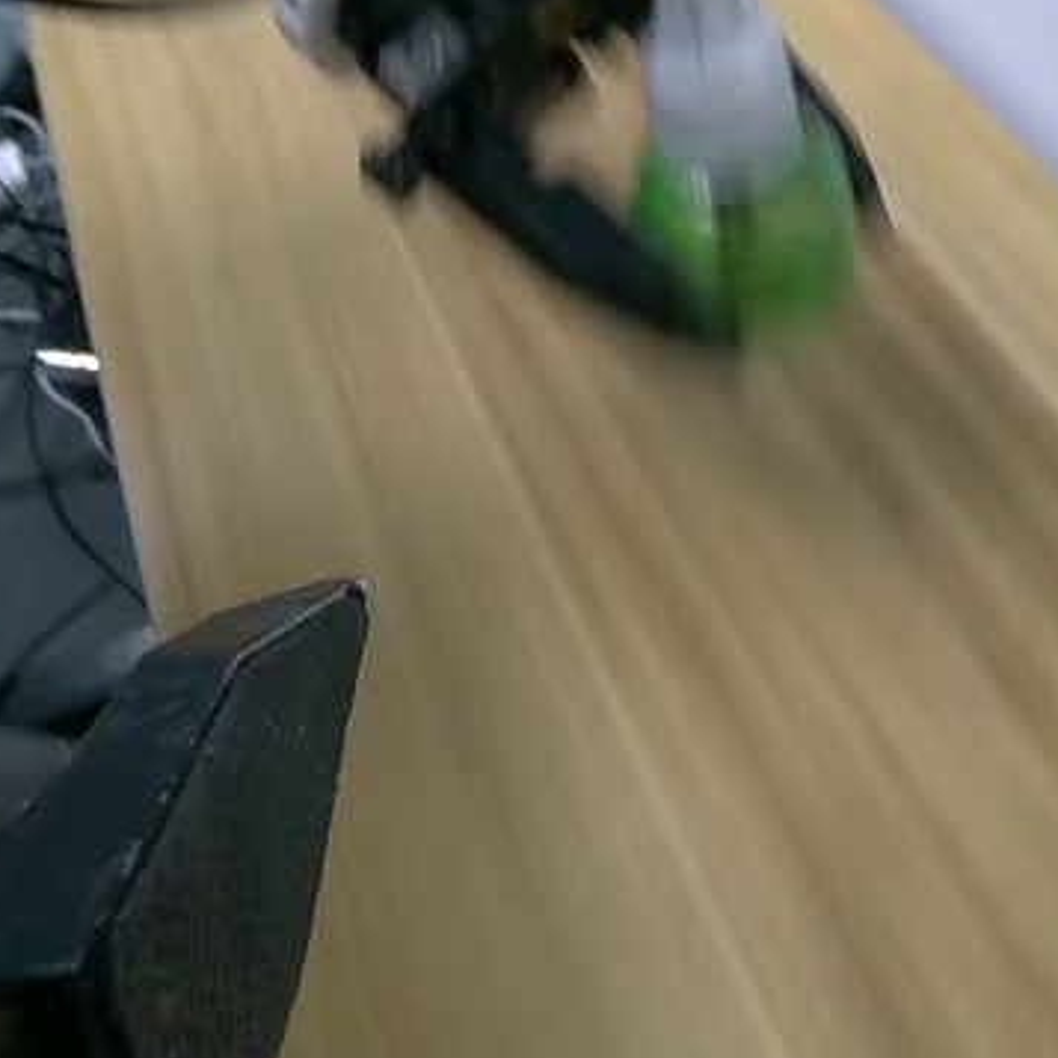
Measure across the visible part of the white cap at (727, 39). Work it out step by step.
True size: about 2.7 cm
Edges: (640, 49), (782, 34)
Size in pixels = sqrt((782 - 640)^2 + (49 - 34)^2) = 143 px
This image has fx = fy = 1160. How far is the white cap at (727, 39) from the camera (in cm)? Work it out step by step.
Depth = focal length * true size / size in pixels = 1160 * 2.7 / 143 = 21.9 cm
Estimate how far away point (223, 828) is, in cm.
7.0
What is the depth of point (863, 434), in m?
0.314
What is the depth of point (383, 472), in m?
0.322
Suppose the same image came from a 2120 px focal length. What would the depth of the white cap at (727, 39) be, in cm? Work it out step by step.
Depth = focal length * true size / size in pixels = 2120 * 2.7 / 143 = 40.0 cm
